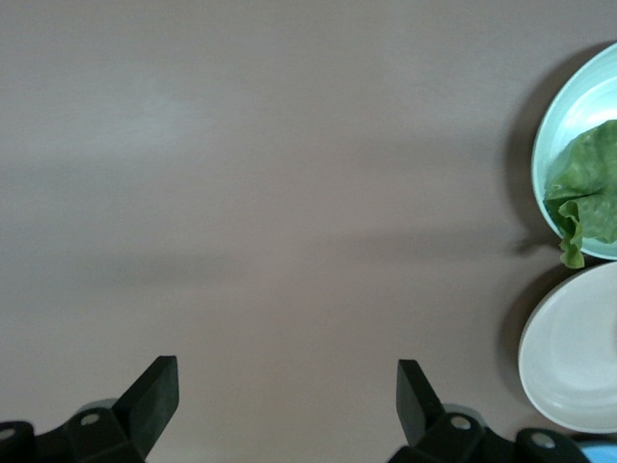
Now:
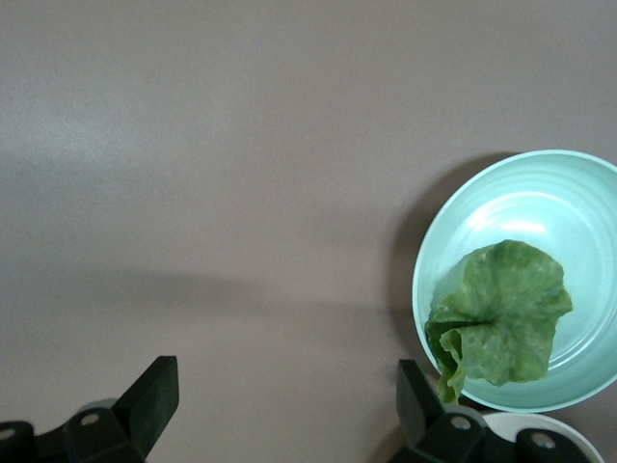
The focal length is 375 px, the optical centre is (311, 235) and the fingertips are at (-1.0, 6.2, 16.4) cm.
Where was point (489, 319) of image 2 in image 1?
[597, 190]
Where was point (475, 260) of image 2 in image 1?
[581, 143]
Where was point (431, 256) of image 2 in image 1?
[543, 145]
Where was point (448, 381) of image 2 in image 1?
[571, 240]
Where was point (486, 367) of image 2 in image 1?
[599, 228]
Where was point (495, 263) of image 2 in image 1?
[599, 142]
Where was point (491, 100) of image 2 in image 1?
out of view
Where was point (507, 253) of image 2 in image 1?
[610, 131]
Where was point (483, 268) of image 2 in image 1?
[588, 148]
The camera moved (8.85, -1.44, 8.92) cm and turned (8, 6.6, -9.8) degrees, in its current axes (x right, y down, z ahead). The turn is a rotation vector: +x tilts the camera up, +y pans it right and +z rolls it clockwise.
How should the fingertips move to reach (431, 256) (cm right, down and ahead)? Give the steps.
In image 1: (543, 145)
Lens distortion: small
With the camera's turn undone = (543, 145) rotated by (-8, -6.6, 9.8) degrees = (491, 236)
Disparity in x = 491 − 431 = 60 px
Pixels from centre = 491 − 311 = 180 px
Depth = (focal length × move right − pixels from centre × move ahead) / disparity = (375 × 8.85 − 180 × 8.92) / 60 = (3318.75 − 1605.6) / 60 = 1713.15 / 60 = 28.6 cm
Right of the camera = (x − centre x) × depth / focal length = (431 − 311) × 28.6 / 375 = 9.2 cm
Down from the camera = (y − centre y) × depth / focal length = (256 − 235) × 28.6 / 375 = 1.6 cm
Offset = (right, down, depth) − fingertips = (9.2, 1.6, 28.6) − (-1.0, 6.2, 16.4) = (10.2, -4.6, 12.2) cm
Between the fingers? no
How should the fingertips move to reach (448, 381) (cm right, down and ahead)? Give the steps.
In image 1: (571, 240)
Lens distortion: small
With the camera's turn undone = (571, 240) rotated by (-8, -6.6, 9.8) degrees = (507, 329)
Disparity in x = 507 − 448 = 59 px
Pixels from centre = 507 − 311 = 196 px
Depth = (focal length × move right − pixels from centre × move ahead) / disparity = (375 × 8.85 − 196 × 8.92) / 59 = (3318.75 − 1748.32) / 59 = 1570.43 / 59 = 26.6 cm
Right of the camera = (x − centre x) × depth / focal length = (448 − 311) × 26.6 / 375 = 9.7 cm
Down from the camera = (y − centre y) × depth / focal length = (381 − 235) × 26.6 / 375 = 10.4 cm
Offset = (right, down, depth) − fingertips = (9.7, 10.4, 26.6) − (-1.0, 6.2, 16.4) = (10.7, 4.2, 10.2) cm
Between the fingers? no
